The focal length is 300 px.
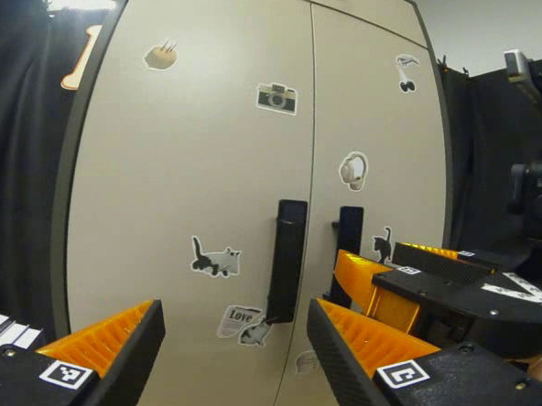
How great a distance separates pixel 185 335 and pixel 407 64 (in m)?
0.53

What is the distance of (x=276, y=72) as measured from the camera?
0.32 meters

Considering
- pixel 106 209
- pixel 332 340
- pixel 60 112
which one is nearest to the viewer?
pixel 332 340

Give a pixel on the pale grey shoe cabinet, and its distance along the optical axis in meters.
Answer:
(191, 187), 0.281 meters

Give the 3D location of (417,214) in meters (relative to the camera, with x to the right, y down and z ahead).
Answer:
(0.208, 0.023, 0.378)

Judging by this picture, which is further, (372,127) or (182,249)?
(372,127)

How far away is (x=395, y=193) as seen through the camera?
0.37m

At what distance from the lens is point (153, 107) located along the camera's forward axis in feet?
0.87

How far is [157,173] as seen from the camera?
0.27m

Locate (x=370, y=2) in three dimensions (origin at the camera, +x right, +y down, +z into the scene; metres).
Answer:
(0.194, -0.394, 0.384)

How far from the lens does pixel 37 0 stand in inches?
20.05

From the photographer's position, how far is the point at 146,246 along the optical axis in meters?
0.26

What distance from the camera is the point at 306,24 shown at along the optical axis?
0.33m

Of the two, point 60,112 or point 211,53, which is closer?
point 211,53

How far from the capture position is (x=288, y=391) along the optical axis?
0.33m

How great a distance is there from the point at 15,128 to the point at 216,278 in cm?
84.6

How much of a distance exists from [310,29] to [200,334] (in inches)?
17.93

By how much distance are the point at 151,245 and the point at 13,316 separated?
0.82m
